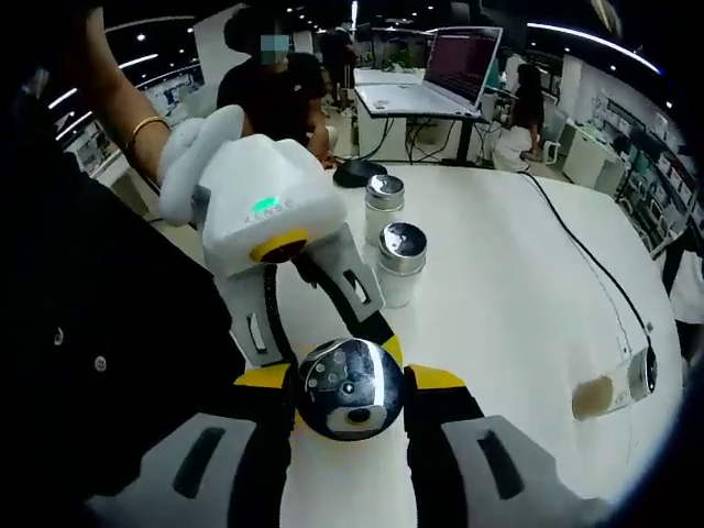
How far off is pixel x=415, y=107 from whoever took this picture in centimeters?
About 40.3 cm.

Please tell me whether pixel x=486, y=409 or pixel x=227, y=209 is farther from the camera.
Pixel x=486, y=409.

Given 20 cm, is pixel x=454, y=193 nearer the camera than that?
No.

